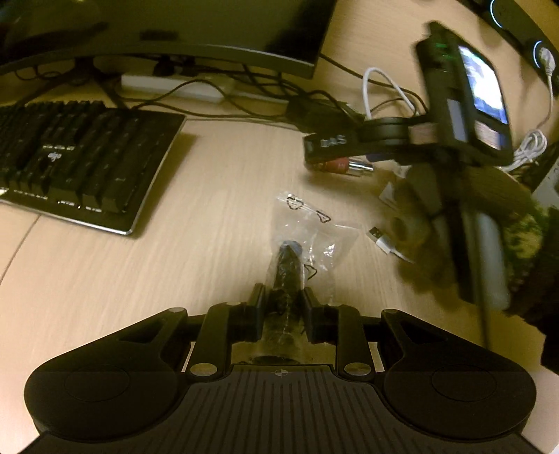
<question>Find the depth of the spot at (470, 67). In millimetres, please.</question>
<answer>About 113 millimeters</answer>
<question>Who is nearer to the camera, the spot at (98, 251) or the spot at (373, 297)?</question>
<answer>The spot at (98, 251)</answer>
<question>So how far away from us is the spot at (473, 116) in this picture? In millimetres, please.</question>
<answer>About 116 millimeters</answer>
<question>Estimate the true distance between the spot at (470, 67) and the spot at (248, 370). In millimetres, please.</question>
<answer>About 209 millimeters</answer>
